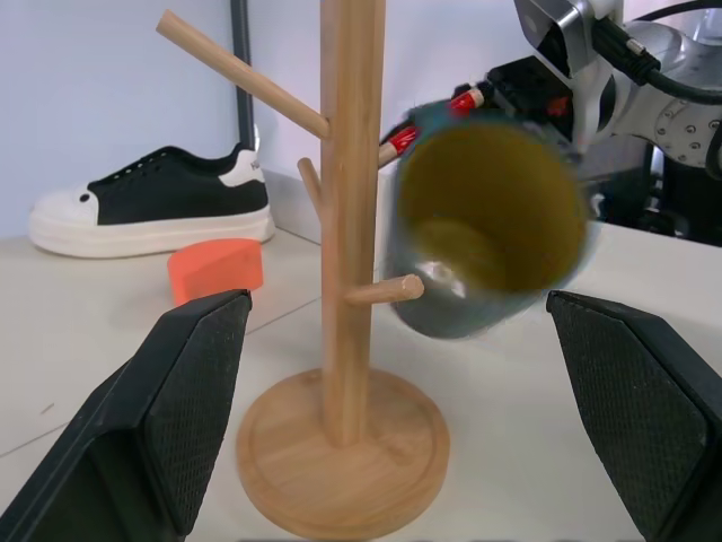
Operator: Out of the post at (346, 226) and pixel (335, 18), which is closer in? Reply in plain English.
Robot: pixel (335, 18)
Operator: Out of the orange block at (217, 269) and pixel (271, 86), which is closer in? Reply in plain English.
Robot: pixel (271, 86)
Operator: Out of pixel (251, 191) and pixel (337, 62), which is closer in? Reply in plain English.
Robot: pixel (337, 62)
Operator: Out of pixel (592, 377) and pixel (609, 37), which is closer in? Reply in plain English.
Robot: pixel (592, 377)
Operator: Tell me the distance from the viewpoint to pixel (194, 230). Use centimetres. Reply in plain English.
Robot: Approximately 51.4 centimeters.
